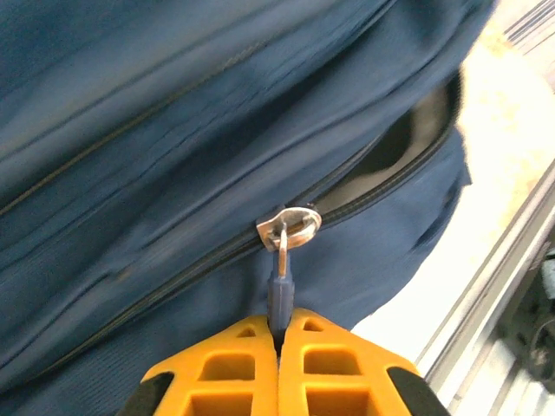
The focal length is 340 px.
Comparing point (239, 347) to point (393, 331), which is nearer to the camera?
point (239, 347)

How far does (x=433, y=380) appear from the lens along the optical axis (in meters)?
0.245

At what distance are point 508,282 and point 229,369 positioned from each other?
32.2 cm

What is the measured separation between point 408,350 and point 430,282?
0.191 ft

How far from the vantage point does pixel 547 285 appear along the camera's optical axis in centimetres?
30.4

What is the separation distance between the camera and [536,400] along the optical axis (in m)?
0.270

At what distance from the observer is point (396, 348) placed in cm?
24.2

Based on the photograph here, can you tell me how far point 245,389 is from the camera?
59mm

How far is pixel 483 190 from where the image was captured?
332 mm

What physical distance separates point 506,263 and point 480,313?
0.064 metres

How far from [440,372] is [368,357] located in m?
0.230

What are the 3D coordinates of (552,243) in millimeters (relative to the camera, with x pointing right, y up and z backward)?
(280, -38, -335)

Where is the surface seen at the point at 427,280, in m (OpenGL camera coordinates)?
(0.124, -0.060, -0.271)

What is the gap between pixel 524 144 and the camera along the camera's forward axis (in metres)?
0.383

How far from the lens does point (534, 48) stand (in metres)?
0.488

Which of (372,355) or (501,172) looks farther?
(501,172)

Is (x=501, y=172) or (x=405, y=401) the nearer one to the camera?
(x=405, y=401)
